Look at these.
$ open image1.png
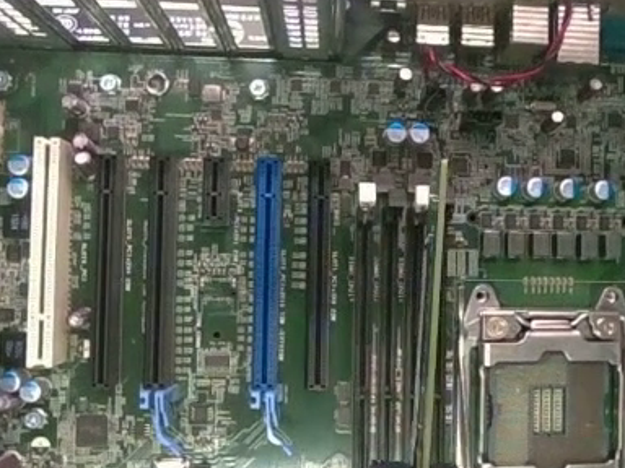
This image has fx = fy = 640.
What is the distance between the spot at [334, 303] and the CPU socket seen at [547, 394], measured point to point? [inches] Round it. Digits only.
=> 4
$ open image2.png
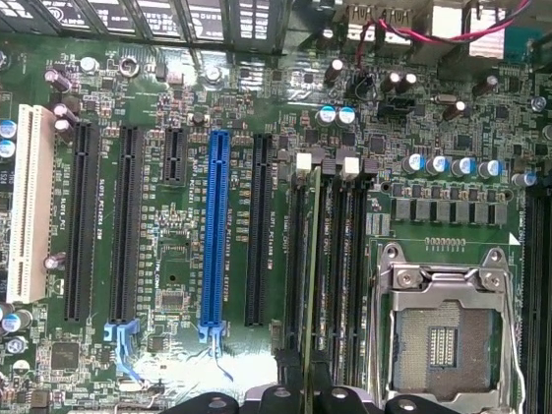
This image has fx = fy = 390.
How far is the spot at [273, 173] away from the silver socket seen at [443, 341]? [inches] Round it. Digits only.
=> 5
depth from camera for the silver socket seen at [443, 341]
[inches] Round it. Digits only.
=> 7
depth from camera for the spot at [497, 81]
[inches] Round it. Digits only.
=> 7
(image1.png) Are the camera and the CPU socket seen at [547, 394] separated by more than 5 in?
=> Yes
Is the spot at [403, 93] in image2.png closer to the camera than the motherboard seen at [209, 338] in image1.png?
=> Yes
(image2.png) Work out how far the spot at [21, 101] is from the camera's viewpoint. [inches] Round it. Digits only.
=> 7
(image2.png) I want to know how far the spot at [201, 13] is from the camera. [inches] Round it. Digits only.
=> 6
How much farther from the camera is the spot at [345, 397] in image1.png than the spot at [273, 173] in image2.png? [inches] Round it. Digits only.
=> 3
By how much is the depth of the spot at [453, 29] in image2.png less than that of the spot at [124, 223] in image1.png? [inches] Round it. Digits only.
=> 4
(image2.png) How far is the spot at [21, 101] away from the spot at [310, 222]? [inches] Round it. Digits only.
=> 6
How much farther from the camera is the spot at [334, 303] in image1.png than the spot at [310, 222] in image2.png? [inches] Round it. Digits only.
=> 3
